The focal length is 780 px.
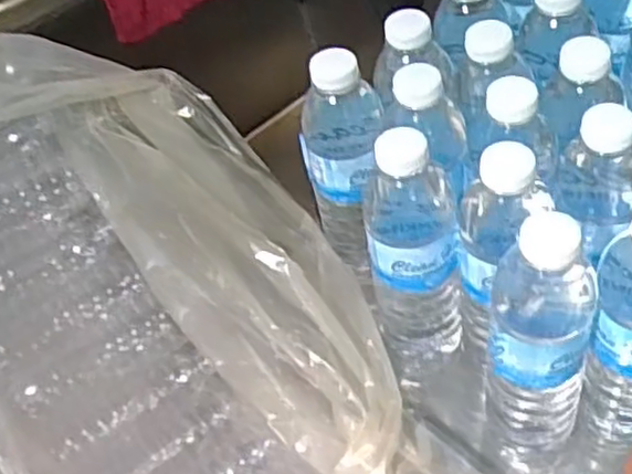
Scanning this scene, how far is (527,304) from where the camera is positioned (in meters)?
0.423

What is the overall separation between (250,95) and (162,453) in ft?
2.014

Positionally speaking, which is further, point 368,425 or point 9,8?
point 9,8

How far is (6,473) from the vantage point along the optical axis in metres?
0.599

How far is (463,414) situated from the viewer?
0.593m

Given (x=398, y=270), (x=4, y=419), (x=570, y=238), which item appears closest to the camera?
(x=570, y=238)

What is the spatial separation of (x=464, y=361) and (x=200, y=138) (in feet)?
0.985

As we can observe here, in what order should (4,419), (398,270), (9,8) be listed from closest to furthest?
(398,270) → (4,419) → (9,8)

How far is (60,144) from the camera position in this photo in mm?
790

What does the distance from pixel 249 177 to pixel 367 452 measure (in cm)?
26.6

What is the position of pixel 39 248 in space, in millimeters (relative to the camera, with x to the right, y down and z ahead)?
(-278, 11, 830)

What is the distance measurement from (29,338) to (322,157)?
1.438 feet

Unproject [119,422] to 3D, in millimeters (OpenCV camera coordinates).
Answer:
(-195, 187, 811)

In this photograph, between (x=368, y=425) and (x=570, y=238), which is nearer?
(x=570, y=238)

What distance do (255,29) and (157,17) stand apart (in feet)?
0.531

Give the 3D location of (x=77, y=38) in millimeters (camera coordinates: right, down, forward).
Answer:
(-316, -267, 1091)

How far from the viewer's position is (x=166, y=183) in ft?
2.137

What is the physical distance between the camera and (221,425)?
2.721 feet

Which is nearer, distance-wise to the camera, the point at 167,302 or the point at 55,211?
the point at 167,302

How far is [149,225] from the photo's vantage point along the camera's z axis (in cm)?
65.0

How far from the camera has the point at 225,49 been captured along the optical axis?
118.2 cm

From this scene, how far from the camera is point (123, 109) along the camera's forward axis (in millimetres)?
725

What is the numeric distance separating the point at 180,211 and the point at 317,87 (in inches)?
6.77
